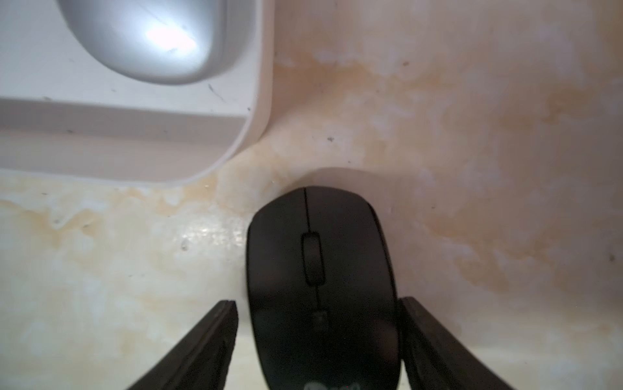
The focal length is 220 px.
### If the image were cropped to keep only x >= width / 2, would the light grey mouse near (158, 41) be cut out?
Yes

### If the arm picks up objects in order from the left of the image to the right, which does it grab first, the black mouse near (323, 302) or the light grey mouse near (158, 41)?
The light grey mouse

